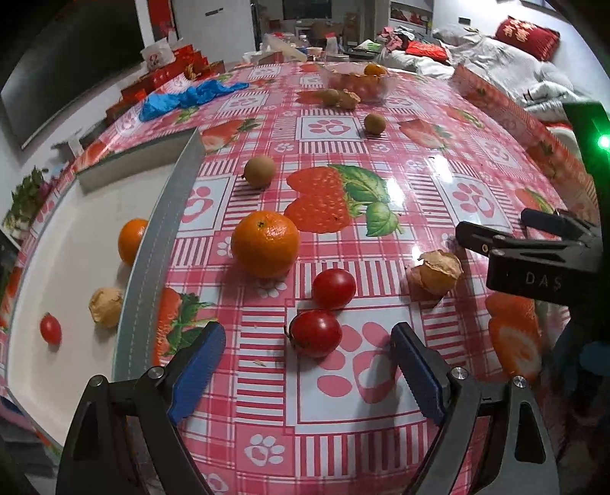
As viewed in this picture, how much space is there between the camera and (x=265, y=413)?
99mm

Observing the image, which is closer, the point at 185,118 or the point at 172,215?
the point at 172,215

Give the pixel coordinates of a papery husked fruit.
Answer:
(105, 306)

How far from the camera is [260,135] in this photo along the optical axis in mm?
235

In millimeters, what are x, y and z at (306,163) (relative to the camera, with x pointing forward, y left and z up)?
(200, 1, 87)

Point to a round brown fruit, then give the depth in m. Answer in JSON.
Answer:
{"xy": [259, 170], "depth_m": 0.169}

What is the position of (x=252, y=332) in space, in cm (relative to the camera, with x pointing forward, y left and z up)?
(12.2, 3.0, -3.9)

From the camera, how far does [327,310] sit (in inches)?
5.02

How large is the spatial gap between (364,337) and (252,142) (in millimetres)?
220

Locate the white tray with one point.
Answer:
(50, 236)

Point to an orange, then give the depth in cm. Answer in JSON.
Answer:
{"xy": [131, 240], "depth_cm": 12.0}

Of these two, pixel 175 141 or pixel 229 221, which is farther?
pixel 175 141

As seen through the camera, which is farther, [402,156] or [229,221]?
[402,156]

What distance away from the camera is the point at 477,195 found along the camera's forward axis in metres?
0.177

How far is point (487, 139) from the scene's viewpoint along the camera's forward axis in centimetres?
25.3

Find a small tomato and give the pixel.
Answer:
[51,328]

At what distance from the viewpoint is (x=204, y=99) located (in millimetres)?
333

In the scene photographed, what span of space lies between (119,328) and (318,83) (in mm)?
469

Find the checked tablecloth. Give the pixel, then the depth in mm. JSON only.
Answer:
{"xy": [336, 411], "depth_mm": 98}

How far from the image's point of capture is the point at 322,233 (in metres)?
0.156

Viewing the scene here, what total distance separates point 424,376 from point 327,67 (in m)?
0.427

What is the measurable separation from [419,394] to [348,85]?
360mm

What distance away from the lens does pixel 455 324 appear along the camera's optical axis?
11.7 cm
